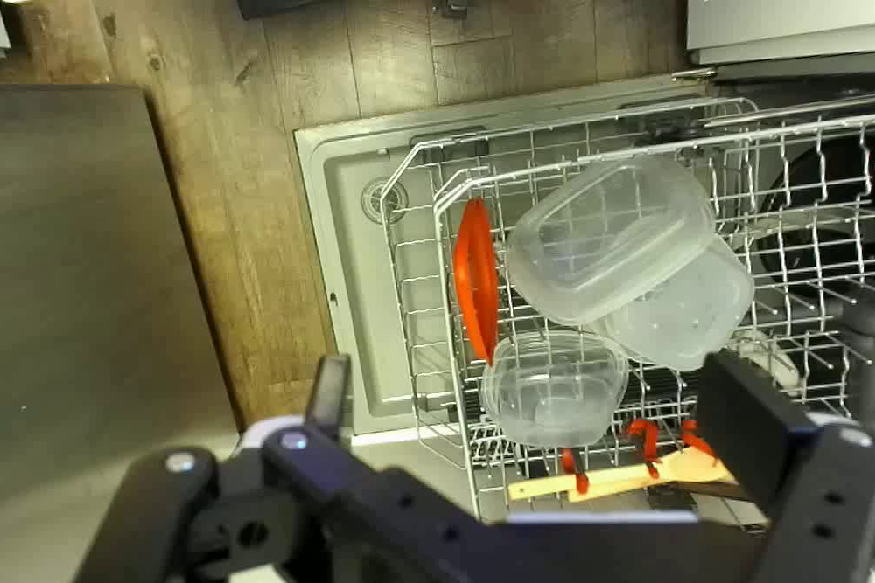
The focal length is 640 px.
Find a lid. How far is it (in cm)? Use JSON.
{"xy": [619, 228], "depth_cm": 69.1}
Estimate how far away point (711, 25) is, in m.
1.007
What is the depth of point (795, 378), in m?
0.865
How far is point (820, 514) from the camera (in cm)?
8.8
